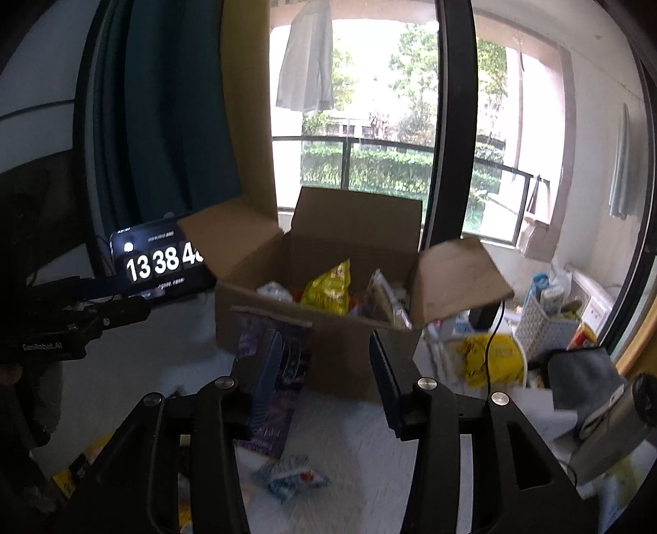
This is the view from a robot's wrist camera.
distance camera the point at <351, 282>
The depth is 51.8 centimeters.
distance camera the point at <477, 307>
The depth is 24.2 centimeters.
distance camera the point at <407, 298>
The depth is 41.3 centimeters.
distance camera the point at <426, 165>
The depth is 167.5 centimeters.
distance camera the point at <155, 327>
The depth is 39.5 centimeters.
